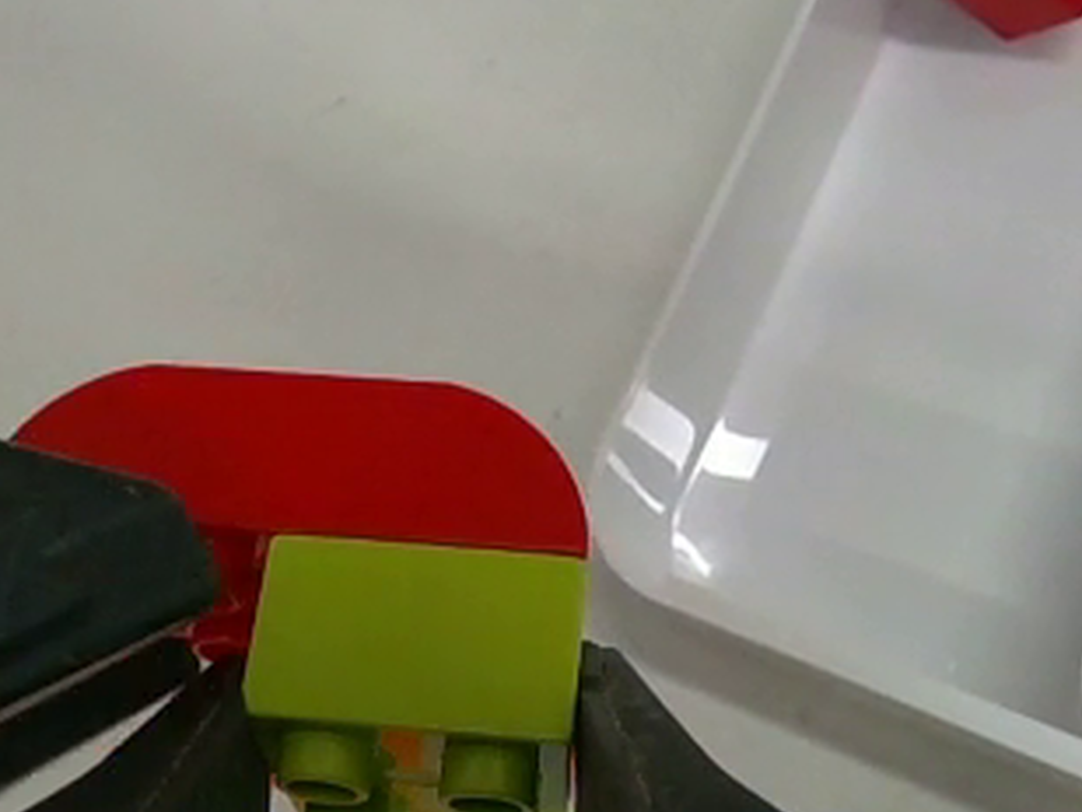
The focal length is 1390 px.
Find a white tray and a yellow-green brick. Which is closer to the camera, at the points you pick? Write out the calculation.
White tray: pixel (905, 407), depth ≈ 24.0 cm
Yellow-green brick: pixel (376, 631), depth ≈ 13.1 cm
Compare the depths: 13.1 < 24.0
Closer to the camera: yellow-green brick
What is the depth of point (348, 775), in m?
0.132
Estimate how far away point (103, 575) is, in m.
0.125
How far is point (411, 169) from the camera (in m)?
0.293
